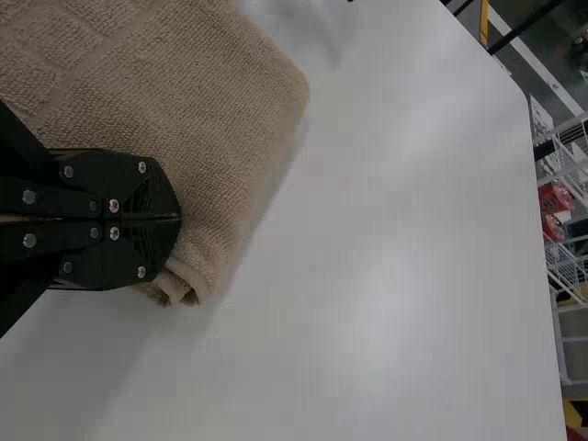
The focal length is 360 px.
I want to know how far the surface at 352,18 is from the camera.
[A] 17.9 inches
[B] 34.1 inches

A

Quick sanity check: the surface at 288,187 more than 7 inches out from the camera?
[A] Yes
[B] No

A

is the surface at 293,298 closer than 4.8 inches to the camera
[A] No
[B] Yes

A

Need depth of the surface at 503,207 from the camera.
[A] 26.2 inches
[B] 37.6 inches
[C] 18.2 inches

C

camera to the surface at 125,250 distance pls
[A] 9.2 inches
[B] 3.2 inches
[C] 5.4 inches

C

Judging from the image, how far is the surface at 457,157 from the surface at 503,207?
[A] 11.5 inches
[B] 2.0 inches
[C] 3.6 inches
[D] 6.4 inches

C

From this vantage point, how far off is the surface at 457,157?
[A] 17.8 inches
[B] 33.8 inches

A

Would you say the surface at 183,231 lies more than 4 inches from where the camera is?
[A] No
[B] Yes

B

